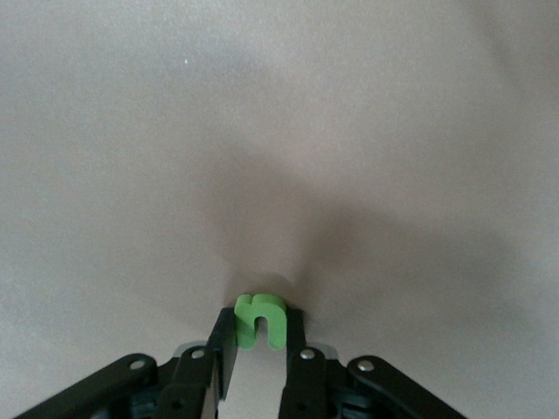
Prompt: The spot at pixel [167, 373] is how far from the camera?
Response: I'd say 11.4 cm.

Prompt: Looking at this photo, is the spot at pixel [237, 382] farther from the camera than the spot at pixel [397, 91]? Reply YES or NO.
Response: YES

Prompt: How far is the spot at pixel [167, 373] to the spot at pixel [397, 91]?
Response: It comes to 13.2 cm.

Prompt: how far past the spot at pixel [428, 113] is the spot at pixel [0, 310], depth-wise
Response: Estimated 3.1 cm.

